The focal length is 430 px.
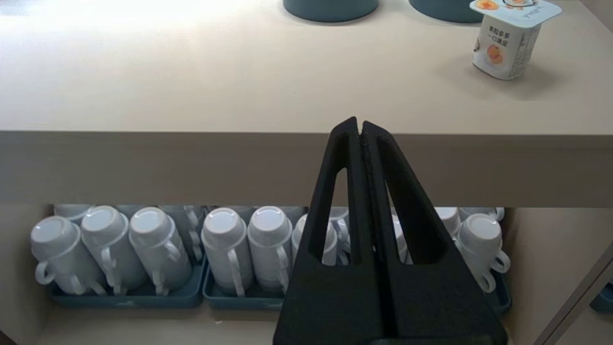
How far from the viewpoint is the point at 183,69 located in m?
0.43

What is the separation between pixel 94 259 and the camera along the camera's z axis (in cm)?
73.7

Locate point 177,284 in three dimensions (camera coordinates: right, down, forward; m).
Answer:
(-0.231, 0.200, 0.794)

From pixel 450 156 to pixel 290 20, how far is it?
10.02 inches

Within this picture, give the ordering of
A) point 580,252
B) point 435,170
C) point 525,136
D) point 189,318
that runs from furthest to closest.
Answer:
point 189,318, point 580,252, point 435,170, point 525,136

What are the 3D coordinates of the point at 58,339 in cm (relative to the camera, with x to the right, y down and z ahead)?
(-42.7, 28.6, 77.2)

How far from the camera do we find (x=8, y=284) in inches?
27.22

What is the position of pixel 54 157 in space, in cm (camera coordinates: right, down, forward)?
(-22.2, -1.4, 38.8)

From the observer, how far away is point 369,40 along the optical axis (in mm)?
462

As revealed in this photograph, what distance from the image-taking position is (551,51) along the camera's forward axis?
437 millimetres

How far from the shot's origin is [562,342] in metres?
0.73

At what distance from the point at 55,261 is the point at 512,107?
2.301ft

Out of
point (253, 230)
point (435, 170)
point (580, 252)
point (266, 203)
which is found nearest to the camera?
point (435, 170)

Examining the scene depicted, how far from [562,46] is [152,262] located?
2.200 feet

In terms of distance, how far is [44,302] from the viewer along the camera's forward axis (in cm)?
77.9

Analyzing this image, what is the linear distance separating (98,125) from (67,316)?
1.890ft

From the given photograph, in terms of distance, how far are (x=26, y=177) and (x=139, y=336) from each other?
453mm

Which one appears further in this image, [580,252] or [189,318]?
[189,318]

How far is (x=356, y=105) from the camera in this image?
37.9 cm

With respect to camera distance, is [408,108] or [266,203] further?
[266,203]

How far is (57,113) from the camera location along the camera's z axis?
381mm

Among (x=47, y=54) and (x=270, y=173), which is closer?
(x=270, y=173)

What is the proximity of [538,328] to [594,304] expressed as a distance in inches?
7.76
